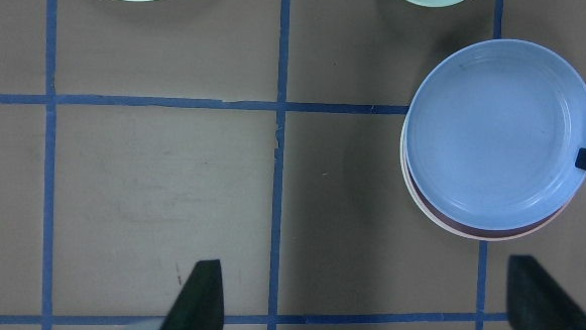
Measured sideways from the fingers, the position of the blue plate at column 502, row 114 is 186 millimetres right.
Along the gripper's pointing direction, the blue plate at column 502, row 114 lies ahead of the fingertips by 375 millimetres.
